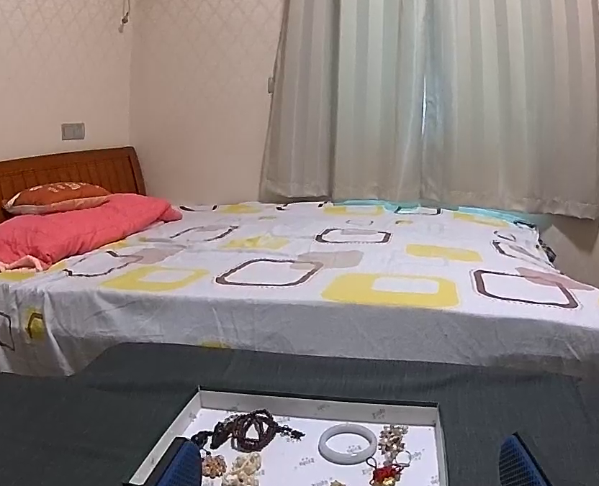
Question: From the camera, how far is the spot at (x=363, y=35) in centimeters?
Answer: Approx. 198 centimeters

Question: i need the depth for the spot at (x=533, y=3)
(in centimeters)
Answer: Approx. 172 centimeters

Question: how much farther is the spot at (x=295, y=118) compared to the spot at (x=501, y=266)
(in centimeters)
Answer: Approx. 111 centimeters

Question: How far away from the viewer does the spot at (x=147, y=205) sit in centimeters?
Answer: Approx. 188 centimeters

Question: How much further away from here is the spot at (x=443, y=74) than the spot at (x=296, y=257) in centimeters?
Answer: Approx. 72 centimeters

